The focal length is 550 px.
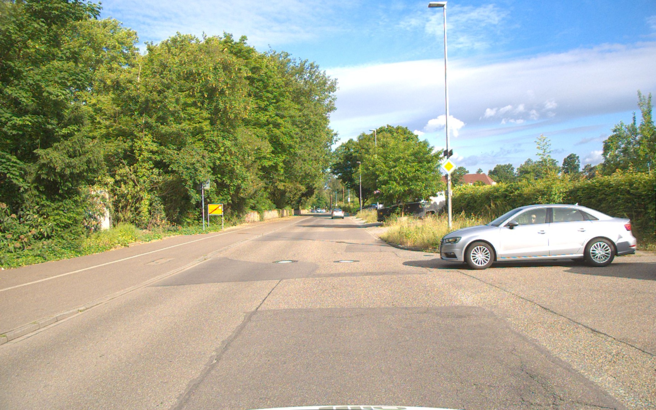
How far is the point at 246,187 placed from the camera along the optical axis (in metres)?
41.1

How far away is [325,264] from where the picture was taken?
587 inches

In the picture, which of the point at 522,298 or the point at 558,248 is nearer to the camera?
the point at 522,298

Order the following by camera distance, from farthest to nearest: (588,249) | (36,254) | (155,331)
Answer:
(36,254)
(588,249)
(155,331)

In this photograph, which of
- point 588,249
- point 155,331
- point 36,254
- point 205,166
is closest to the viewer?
point 155,331

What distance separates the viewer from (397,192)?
38.7 meters

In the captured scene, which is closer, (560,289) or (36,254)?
(560,289)

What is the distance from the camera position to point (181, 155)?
104 ft

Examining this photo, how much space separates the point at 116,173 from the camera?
34408 mm

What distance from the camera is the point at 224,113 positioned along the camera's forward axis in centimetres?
3875

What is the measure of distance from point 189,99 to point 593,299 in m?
39.9

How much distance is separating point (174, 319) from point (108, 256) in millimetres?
11696

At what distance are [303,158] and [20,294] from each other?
56.3 meters

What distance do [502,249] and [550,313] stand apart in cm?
556

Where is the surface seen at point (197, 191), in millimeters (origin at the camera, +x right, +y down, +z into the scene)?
(-8487, -634, 34451)

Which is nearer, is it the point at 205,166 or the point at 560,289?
the point at 560,289

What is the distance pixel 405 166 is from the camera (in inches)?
1480

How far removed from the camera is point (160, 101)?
33.6 metres

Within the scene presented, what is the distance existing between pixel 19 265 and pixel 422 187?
1067 inches

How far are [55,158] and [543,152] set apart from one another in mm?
15348

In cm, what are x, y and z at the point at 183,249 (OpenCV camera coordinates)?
(-569, 175, 2096)

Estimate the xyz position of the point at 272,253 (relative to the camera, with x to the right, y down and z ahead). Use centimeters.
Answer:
(-217, 175, 1965)

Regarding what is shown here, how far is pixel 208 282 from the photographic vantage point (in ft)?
38.8
